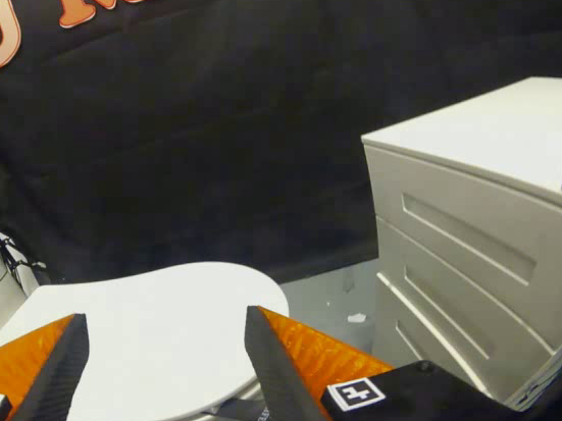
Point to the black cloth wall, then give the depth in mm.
(216,111), 747 millimeters
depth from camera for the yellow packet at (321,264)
can't see any yellow packet
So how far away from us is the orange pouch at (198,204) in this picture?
not in view
